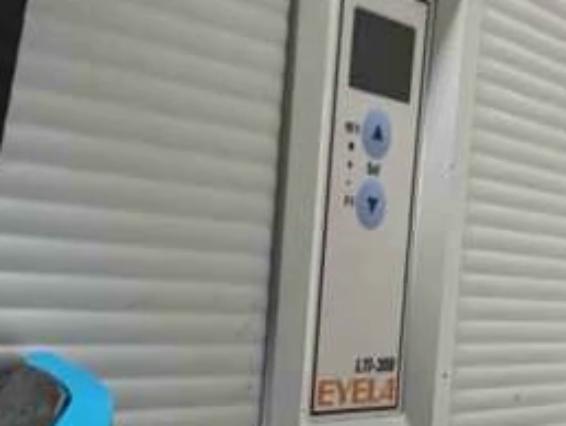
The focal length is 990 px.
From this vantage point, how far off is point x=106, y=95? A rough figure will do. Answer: 0.20 meters.
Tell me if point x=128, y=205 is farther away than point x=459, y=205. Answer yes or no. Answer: No.
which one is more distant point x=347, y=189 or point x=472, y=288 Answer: Point x=472, y=288.
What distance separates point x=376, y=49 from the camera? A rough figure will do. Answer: 0.27 meters.
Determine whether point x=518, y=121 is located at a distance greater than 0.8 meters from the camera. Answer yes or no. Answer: No.
